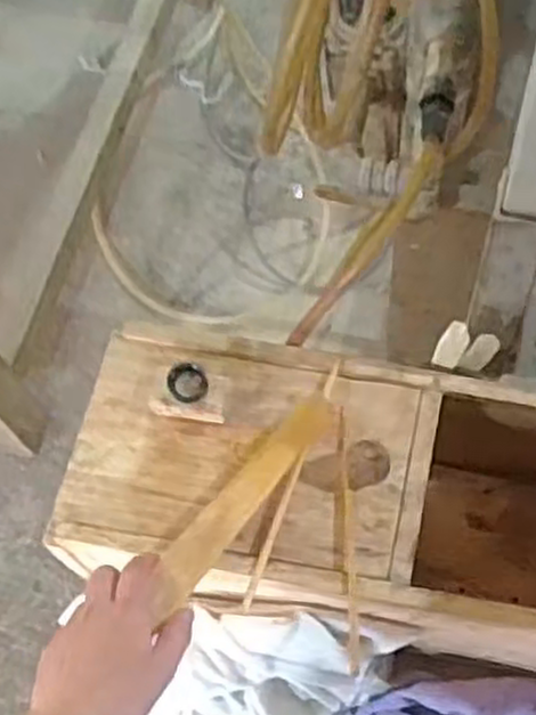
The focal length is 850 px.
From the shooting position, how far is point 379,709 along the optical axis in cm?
68.2

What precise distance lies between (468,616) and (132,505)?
262 mm

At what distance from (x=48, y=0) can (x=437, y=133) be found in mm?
1545

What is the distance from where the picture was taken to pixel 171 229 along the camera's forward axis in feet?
5.590

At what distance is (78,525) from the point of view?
63.9cm

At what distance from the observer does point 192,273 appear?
1698 millimetres

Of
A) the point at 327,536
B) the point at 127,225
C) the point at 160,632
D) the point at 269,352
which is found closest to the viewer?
the point at 160,632

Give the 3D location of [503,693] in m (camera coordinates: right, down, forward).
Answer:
(0.202, 0.289, 0.690)

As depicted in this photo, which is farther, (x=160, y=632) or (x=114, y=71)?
(x=114, y=71)

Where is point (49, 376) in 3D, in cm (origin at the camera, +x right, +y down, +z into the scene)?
(-38.0, 4.0, 156.1)

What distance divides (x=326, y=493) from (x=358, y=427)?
5.7 centimetres

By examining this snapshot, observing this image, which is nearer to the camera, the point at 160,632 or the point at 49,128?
the point at 160,632

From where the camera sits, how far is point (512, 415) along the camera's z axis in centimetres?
67.0

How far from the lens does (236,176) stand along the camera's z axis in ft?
5.806

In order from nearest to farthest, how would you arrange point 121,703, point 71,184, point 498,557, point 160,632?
point 121,703, point 160,632, point 498,557, point 71,184

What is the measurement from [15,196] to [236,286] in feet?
1.580

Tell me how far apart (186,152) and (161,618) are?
1349mm

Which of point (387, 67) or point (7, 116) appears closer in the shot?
point (387, 67)

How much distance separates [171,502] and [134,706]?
177mm

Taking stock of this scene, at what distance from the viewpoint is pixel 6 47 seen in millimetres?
1904

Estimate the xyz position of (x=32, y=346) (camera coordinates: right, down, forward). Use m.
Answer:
(-0.393, -0.013, 1.508)

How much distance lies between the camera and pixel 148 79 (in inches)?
67.55

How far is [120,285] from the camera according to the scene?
5.430ft
